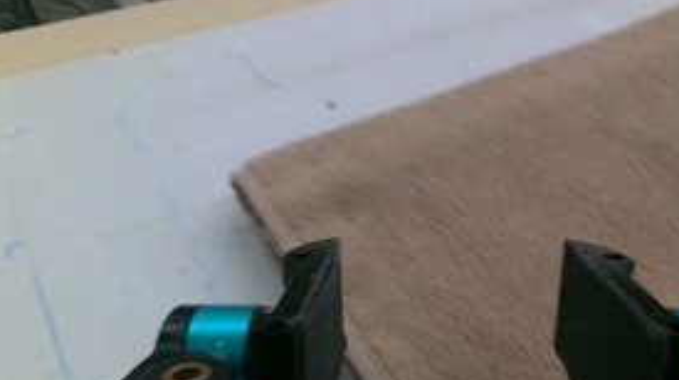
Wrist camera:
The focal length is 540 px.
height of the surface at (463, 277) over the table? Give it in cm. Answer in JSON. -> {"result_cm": 2.1}
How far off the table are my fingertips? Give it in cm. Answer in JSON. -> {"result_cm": 7.6}
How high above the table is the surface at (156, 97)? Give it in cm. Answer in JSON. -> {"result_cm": 0.0}
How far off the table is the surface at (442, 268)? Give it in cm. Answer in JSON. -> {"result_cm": 2.1}
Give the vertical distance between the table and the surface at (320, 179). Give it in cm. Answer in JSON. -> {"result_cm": 2.3}
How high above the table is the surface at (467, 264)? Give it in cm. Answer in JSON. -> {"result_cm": 2.1}
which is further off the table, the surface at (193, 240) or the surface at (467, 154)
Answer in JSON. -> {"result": "surface at (467, 154)"}
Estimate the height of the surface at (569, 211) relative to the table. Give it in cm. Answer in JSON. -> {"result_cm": 2.2}
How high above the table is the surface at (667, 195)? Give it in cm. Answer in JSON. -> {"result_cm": 2.3}
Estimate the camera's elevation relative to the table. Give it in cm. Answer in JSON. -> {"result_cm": 16.9}
